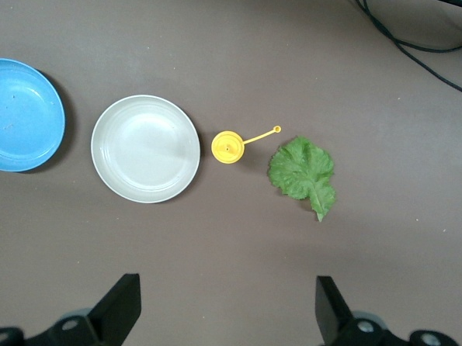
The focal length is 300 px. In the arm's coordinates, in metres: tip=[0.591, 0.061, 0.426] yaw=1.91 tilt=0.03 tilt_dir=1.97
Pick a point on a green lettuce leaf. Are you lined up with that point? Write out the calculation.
Green lettuce leaf: pixel (300, 167)
Where the gripper would land: (235, 179)
Error right in the picture ≈ 0.125 m
Error up in the picture ≈ 0.022 m
Picture right, in the arm's axes = (cos(yaw), sin(yaw)) = (cos(1.91), sin(1.91)) = (-0.333, 0.943)
Picture up, in the arm's axes = (-sin(yaw), cos(yaw)) = (-0.943, -0.333)
Move = error right · picture right + error up · picture up = 0.125 · (-0.333, 0.943) + 0.022 · (-0.943, -0.333) = (-0.062, 0.111) m
Goal = tip + move = (0.591, 0.061) + (-0.062, 0.111) = (0.529, 0.172) m
Length of the move = √((-0.062)² + 0.111²) = 0.127 m
Lined up (within 0.02 m)? 0.127 ≥ 0.02, so no
